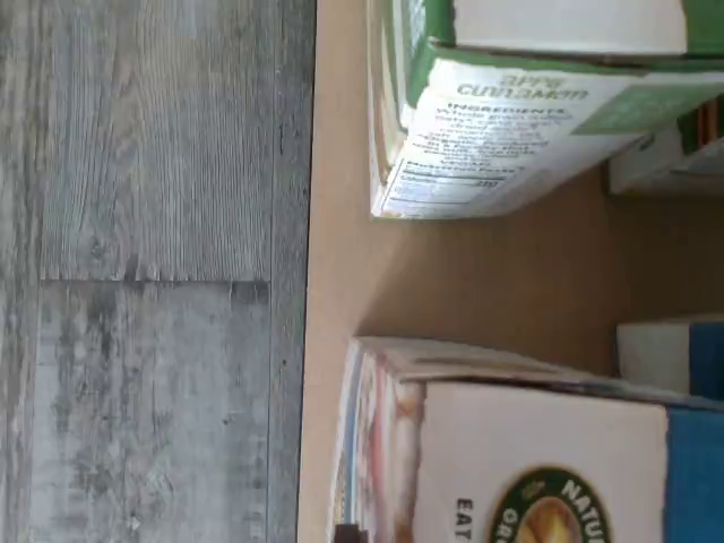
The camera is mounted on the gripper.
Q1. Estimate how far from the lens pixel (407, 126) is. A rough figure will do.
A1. 0.17 m.

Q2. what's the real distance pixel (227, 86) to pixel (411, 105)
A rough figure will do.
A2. 0.28 m.

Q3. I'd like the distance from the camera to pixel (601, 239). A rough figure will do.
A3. 0.32 m.

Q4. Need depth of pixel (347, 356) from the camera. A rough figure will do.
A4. 0.32 m.

